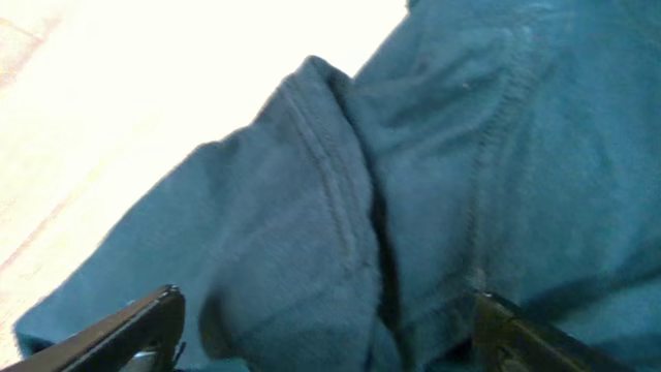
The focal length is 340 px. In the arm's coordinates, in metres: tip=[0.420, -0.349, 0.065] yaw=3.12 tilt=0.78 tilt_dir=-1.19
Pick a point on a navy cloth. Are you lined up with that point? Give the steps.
Navy cloth: pixel (423, 182)
Where the gripper would land if lowered vertically: (365, 297)
Error right in the image ≈ 0.024 m
Error up in the image ≈ 0.046 m
Image right, in the arm's axes = (cos(yaw), sin(yaw)) = (cos(3.12), sin(3.12)) = (-1.000, 0.022)
Image up, in the arm's axes = (-sin(yaw), cos(yaw)) = (-0.022, -1.000)
Move = error right × image right + error up × image up = 0.024 × (-1.000, 0.022) + 0.046 × (-0.022, -1.000) = (-0.025, -0.045) m
Goal = tip + move = (0.420, -0.349) + (-0.025, -0.045) = (0.395, -0.394) m
Distance to move = √((-0.025)² + (-0.045)²) = 0.051 m
Lined up (within 0.02 m)? 0.051 ≥ 0.02, so no
